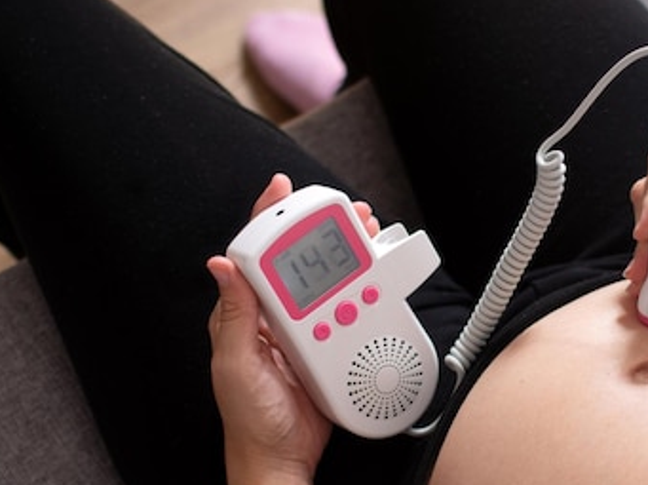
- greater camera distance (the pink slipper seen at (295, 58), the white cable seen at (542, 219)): The pink slipper.
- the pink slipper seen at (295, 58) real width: 90 millimeters.
